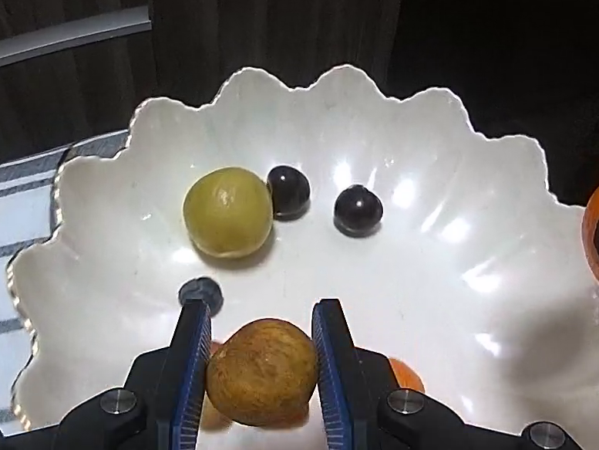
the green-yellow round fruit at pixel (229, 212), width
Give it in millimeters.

46

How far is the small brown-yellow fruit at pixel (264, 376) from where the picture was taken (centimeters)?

9.9

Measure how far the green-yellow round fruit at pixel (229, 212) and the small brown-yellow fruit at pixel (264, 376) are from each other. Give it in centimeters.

14.0

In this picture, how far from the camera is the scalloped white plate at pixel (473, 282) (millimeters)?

248

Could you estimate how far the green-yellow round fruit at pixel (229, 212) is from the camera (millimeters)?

235

